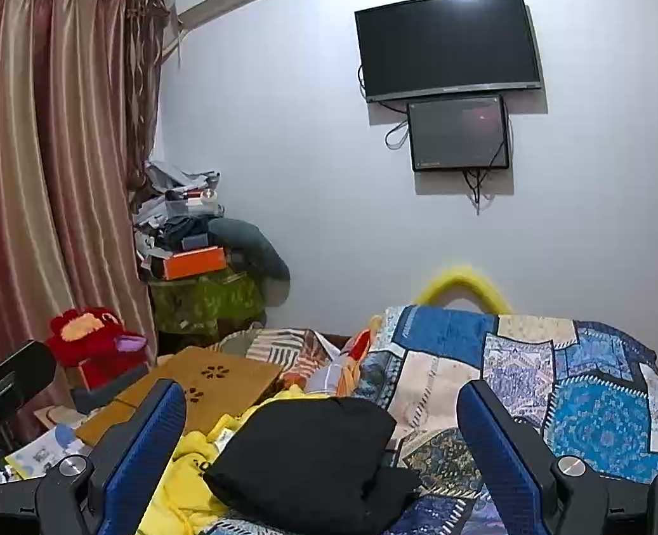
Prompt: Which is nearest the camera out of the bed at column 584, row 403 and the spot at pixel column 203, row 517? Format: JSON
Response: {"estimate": "spot at pixel column 203, row 517"}

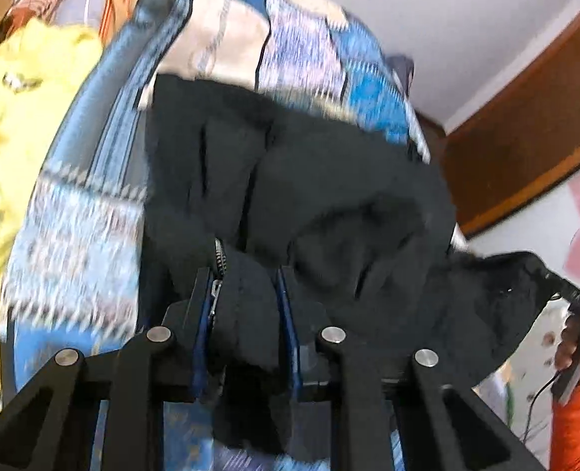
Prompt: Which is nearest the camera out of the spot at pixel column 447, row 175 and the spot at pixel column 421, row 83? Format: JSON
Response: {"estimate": "spot at pixel column 421, row 83"}

